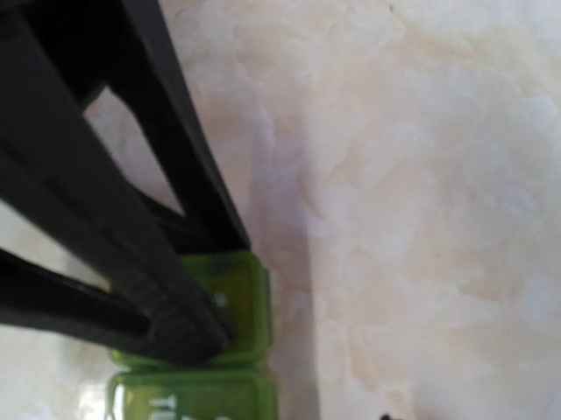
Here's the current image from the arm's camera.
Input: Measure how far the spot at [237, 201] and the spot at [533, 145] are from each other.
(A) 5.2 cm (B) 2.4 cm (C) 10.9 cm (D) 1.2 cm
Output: C
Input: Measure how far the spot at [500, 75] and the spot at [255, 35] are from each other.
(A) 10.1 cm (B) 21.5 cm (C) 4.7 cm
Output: A
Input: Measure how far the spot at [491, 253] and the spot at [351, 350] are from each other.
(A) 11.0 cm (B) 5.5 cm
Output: B
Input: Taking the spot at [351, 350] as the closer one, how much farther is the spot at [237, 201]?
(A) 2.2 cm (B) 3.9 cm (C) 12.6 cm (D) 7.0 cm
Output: A
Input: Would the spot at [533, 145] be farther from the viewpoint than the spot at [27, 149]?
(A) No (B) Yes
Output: B
